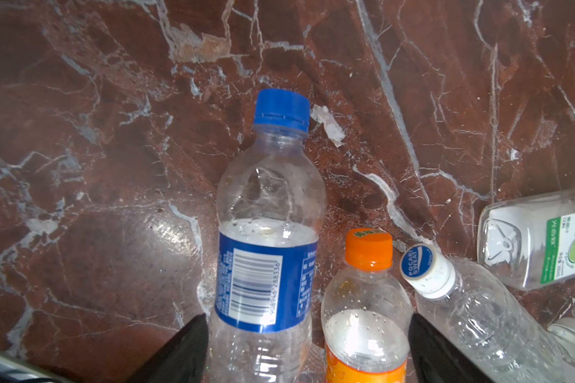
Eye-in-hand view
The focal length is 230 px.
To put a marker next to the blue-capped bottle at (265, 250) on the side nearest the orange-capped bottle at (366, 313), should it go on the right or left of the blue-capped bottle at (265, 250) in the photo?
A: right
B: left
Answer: A
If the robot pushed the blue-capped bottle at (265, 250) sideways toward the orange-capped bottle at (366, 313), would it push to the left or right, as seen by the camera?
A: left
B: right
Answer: B
